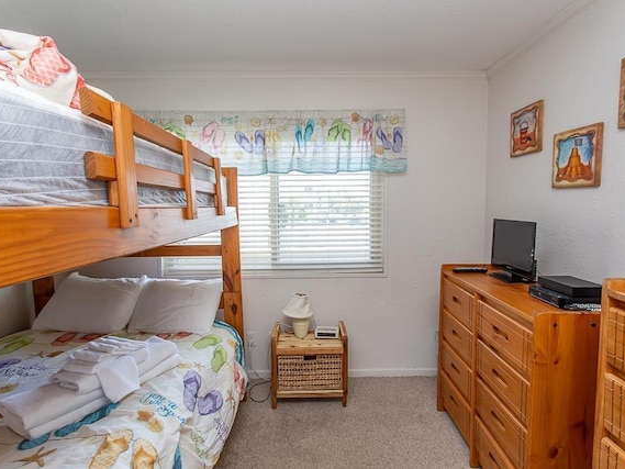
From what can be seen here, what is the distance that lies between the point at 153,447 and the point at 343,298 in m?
1.73

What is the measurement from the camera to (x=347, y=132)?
252 centimetres

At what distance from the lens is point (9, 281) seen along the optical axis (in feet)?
1.93

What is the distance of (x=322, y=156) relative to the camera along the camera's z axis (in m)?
2.54

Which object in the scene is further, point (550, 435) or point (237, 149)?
point (237, 149)

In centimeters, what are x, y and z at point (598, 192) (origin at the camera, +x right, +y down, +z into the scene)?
(137, -20, 155)

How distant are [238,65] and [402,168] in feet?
4.71

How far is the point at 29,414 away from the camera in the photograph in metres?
1.13

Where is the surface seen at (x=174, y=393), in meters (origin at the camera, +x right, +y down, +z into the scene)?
(-0.60, 0.69, 1.45)

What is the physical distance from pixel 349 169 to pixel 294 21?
3.46 ft

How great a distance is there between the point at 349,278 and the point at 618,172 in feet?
5.72

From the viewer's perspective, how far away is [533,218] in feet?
6.72

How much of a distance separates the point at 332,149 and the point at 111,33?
1.54 metres

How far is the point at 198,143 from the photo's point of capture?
2.54 metres

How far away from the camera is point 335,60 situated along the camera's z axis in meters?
2.33

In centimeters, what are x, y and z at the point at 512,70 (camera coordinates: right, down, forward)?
(138, -113, 224)

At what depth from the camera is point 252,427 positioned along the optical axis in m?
2.10

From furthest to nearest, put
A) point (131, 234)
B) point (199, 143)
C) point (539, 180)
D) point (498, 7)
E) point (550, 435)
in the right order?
point (199, 143) → point (539, 180) → point (498, 7) → point (550, 435) → point (131, 234)

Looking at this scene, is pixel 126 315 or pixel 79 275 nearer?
pixel 126 315

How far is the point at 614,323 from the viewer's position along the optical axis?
94 cm

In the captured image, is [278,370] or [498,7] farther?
[278,370]

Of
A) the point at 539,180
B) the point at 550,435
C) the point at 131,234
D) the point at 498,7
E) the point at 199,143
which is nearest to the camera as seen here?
the point at 131,234

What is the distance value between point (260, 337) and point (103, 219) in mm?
2050
